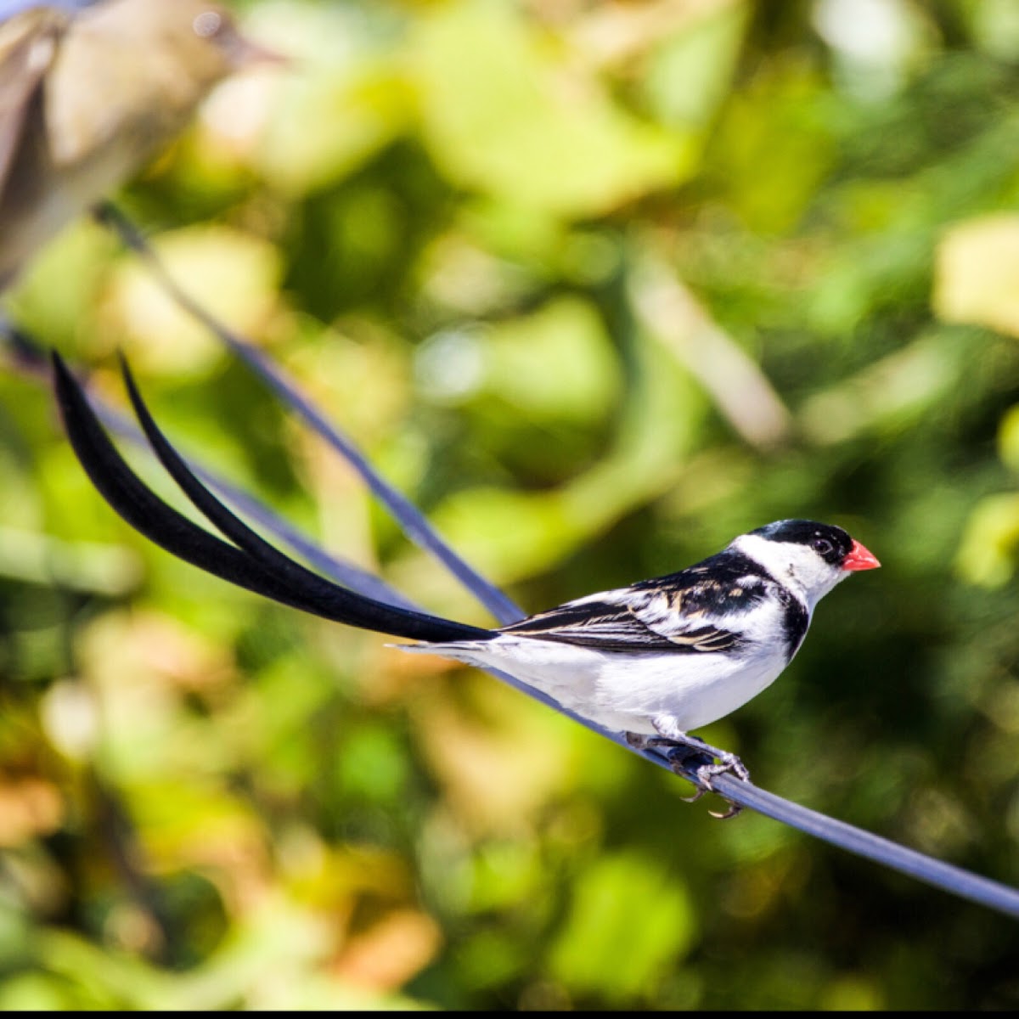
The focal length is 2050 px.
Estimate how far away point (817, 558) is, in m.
0.482
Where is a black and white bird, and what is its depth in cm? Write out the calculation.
Pixel: (561, 648)
Edge pixels: (78, 458), (788, 661)
Size in pixels = sqrt((788 - 78)**2 + (661 - 458)**2) = 738 px
Actual size ~ 17.5 cm
Depth = focal length * actual size / size in pixels = 2050 * 17.5 / 738 = 48.6 cm
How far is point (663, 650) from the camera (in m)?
0.500
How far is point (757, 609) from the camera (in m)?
0.495
